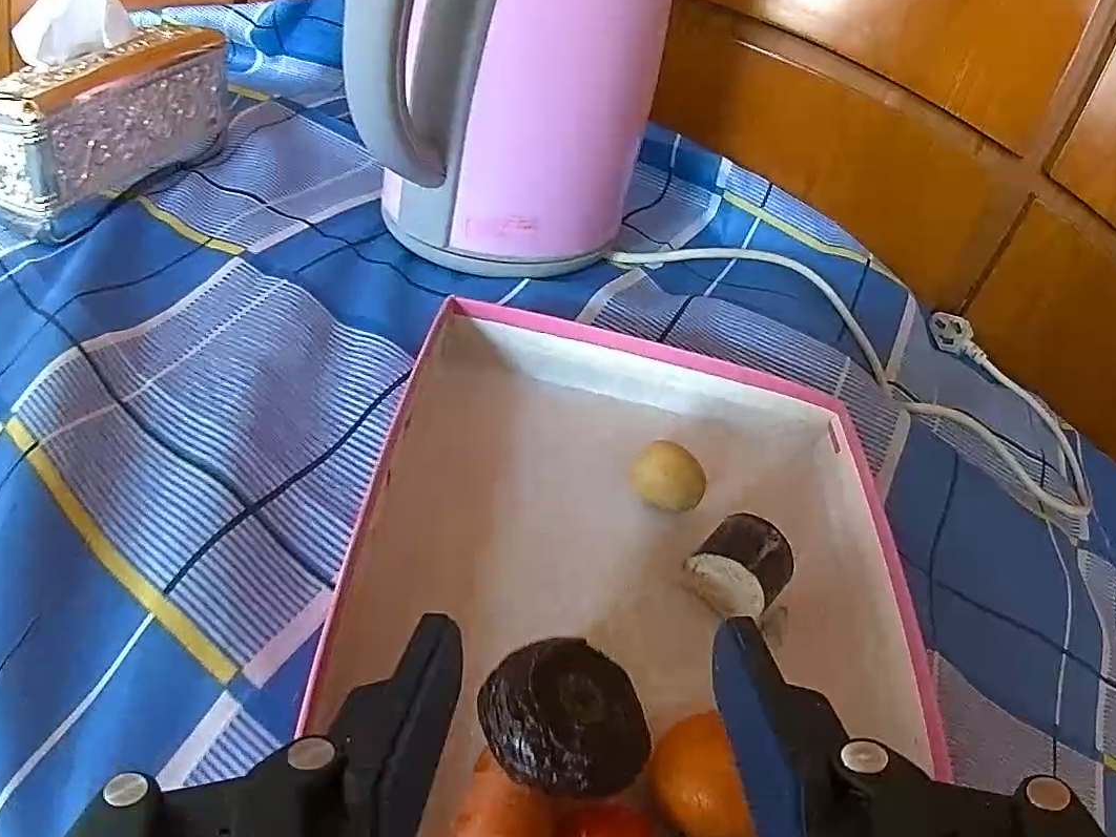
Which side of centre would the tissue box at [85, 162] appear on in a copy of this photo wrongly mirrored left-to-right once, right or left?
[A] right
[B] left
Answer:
A
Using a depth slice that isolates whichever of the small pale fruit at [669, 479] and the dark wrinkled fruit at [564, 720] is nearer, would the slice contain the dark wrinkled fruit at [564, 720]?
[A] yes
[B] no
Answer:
A
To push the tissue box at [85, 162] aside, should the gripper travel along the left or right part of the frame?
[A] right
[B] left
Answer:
B
